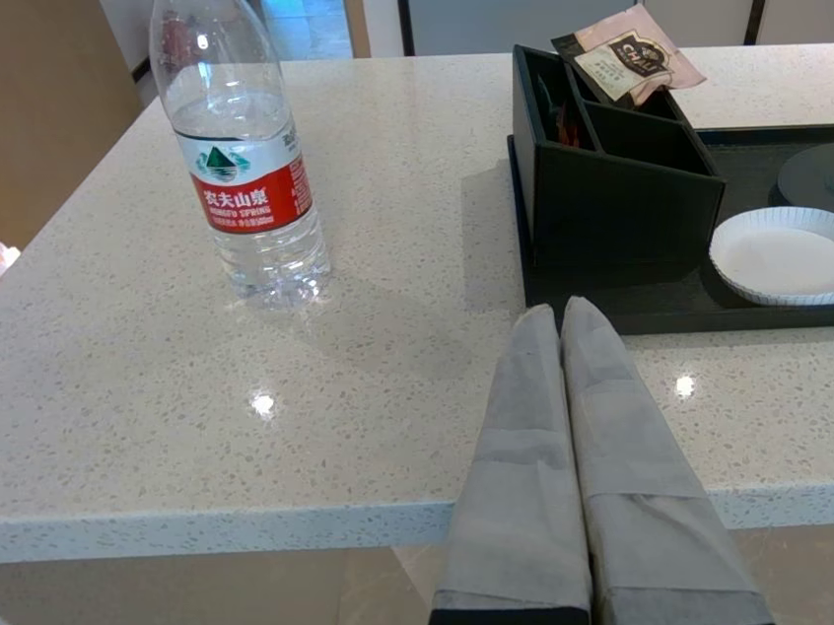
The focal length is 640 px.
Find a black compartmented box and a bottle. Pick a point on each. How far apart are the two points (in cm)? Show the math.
Black compartmented box: at (628, 195), depth ≈ 37.5 cm
Bottle: at (216, 65), depth ≈ 27.8 cm
Offset in the image plane ≈ 20.1 cm
Depth offset = 37.5 - 27.8 = 9.7 cm
Total distance = √(offset in the image plane² + depth offset²) = √(20.1² + 9.7²) = 22.3 cm
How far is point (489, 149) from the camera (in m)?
0.558
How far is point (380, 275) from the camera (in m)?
0.431
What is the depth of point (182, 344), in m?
0.389
